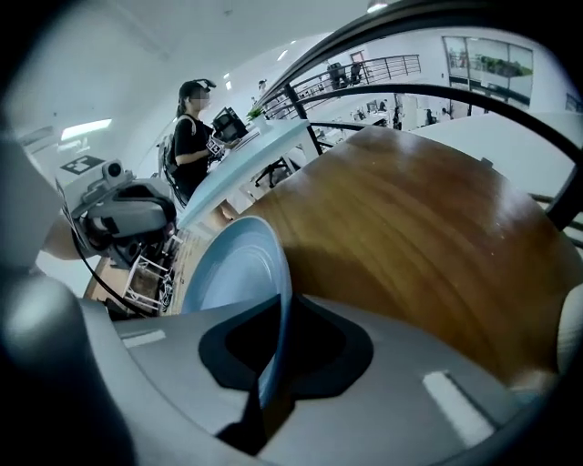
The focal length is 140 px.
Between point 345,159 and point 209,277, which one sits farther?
point 345,159

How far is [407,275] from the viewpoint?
99 mm

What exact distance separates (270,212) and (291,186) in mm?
72

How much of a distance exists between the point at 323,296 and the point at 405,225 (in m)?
0.115

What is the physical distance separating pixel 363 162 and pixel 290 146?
0.439 metres

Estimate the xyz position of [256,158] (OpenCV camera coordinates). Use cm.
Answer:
(-14.9, -29.6, 53.8)

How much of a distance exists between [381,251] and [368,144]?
0.225m

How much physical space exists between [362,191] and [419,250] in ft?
0.349

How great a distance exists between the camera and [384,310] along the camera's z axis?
0.095 meters

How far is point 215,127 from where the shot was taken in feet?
5.347

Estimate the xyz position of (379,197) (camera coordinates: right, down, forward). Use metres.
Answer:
(0.113, -0.041, 0.157)

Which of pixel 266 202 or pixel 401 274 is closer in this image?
pixel 401 274

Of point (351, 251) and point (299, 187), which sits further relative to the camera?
point (299, 187)

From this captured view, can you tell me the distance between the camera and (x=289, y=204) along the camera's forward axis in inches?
9.62

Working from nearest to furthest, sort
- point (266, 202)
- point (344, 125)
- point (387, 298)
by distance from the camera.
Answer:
1. point (387, 298)
2. point (266, 202)
3. point (344, 125)

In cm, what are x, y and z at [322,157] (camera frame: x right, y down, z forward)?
(6.7, -15.9, 28.1)

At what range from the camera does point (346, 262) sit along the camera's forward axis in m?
0.138

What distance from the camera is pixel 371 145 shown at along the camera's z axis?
8.71 inches

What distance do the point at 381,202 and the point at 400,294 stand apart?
4.26 inches

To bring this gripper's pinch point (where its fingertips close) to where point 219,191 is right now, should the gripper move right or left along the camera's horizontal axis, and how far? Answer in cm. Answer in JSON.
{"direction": "left", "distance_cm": 31.9}

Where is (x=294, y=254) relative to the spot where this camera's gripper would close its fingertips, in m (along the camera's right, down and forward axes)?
(0.011, -0.019, 0.071)

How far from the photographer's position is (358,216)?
16.0 cm

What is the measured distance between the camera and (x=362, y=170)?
19.7 centimetres

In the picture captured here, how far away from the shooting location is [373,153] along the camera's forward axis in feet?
0.672

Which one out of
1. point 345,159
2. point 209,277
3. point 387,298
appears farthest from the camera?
point 345,159

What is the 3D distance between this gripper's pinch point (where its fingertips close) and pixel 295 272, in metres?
0.057
